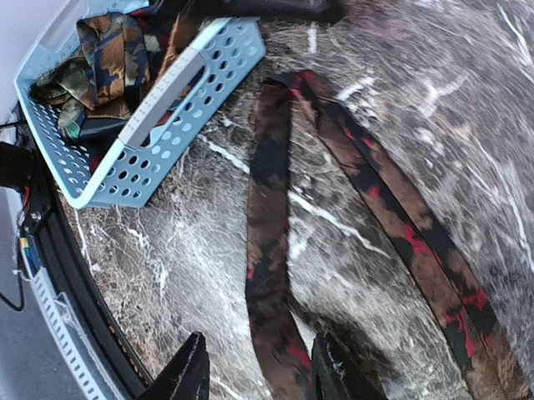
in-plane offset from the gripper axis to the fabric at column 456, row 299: Right by 5.7 in, down by 1.9 in
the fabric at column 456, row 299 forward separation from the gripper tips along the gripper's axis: 2.2 in
